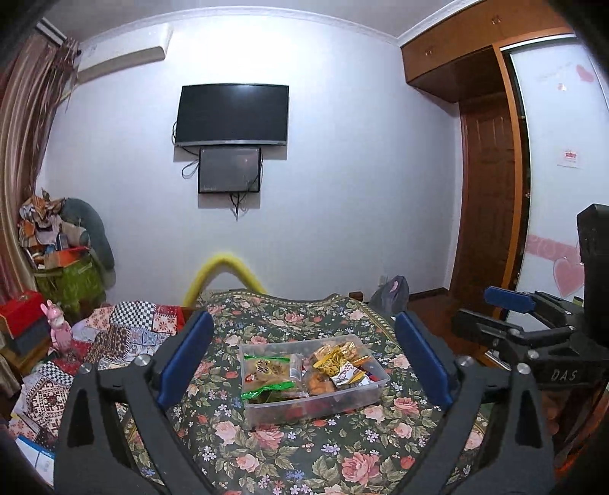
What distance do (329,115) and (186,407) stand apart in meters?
1.73

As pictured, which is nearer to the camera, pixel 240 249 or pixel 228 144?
pixel 228 144

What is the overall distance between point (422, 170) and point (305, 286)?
1404 mm

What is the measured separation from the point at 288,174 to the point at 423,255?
4.658ft

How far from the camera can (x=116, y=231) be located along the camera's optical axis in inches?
48.52

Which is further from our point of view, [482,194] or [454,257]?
[454,257]

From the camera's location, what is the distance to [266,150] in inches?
56.14

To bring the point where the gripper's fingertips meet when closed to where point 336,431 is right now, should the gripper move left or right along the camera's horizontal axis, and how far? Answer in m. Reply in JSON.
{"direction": "right", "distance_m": 0.052}

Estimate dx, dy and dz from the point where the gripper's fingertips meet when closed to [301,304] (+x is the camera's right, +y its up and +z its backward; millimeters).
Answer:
(-14, -183, -725)

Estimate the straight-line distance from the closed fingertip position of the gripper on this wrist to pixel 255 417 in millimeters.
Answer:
291

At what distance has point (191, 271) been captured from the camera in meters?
1.46

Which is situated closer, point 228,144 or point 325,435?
point 325,435

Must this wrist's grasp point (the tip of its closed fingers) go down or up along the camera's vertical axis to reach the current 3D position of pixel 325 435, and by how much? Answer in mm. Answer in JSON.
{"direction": "down", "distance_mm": 273}

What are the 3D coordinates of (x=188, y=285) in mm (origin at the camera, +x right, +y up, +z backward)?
(-810, -273, -1464)

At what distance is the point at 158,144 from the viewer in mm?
1214

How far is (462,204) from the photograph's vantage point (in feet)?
6.15

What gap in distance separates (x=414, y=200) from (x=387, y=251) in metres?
0.51

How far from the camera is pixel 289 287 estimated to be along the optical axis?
1681 millimetres

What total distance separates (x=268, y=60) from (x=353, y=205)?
125.7 centimetres

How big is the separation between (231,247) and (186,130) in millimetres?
830

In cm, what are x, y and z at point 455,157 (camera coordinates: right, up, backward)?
(151.0, 88.3, -187.0)

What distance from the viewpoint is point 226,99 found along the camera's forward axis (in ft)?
3.99

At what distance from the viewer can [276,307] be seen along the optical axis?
774 millimetres

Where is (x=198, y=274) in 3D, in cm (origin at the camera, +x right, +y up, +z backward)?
(-72.5, -19.3, -146.8)

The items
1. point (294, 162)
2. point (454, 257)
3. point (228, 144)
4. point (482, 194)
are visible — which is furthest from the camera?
point (454, 257)

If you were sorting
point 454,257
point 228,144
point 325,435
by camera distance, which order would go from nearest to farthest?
1. point 325,435
2. point 228,144
3. point 454,257

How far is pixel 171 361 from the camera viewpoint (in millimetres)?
76
